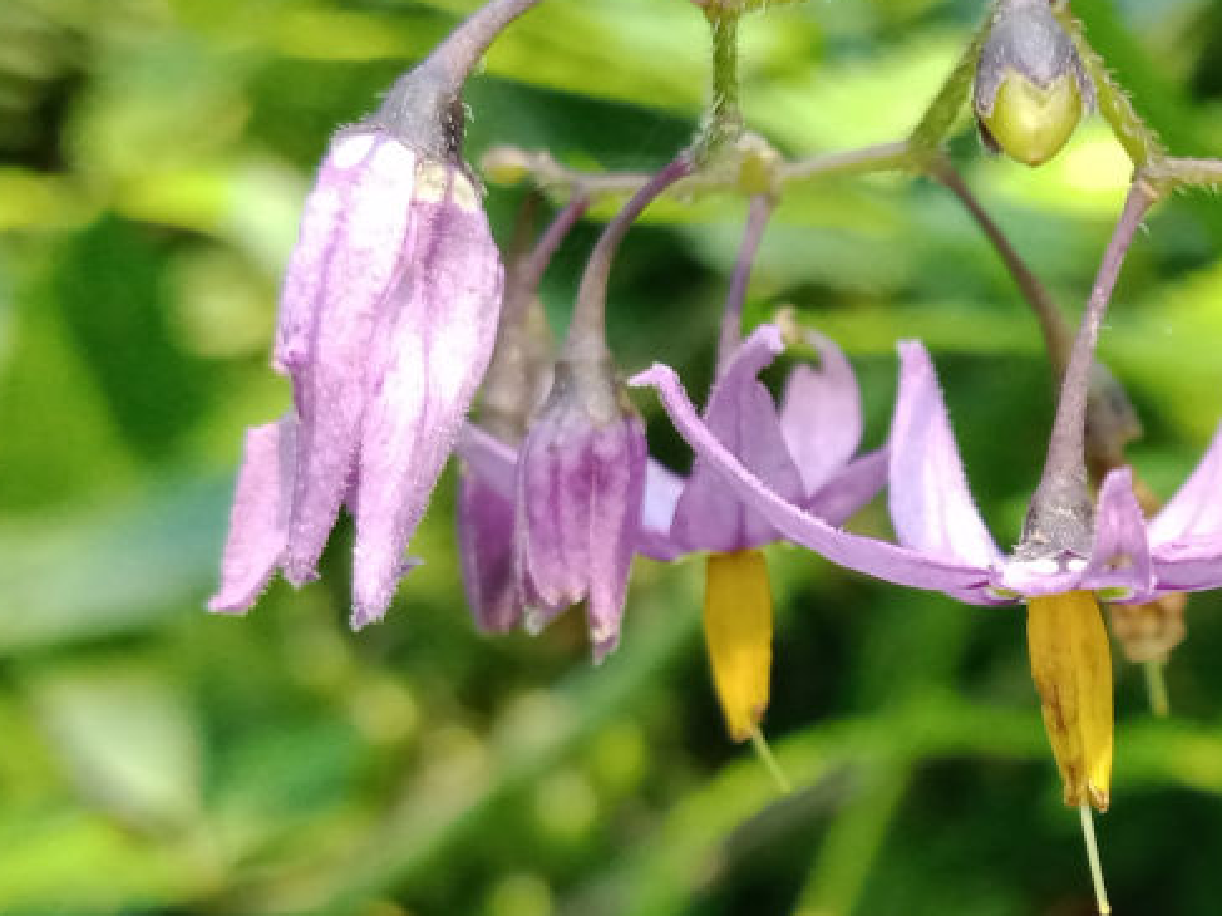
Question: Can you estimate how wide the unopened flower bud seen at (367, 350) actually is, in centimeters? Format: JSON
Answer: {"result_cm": 0.5}

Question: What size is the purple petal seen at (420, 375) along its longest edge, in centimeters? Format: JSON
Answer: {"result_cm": 1.1}

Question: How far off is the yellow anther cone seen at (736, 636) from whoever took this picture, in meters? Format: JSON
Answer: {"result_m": 0.067}

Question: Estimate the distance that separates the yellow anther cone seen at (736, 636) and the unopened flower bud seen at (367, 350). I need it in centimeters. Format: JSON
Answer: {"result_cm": 1.4}

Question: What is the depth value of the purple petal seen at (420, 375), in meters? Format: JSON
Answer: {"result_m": 0.059}

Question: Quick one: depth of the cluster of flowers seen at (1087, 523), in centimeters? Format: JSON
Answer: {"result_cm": 6.1}

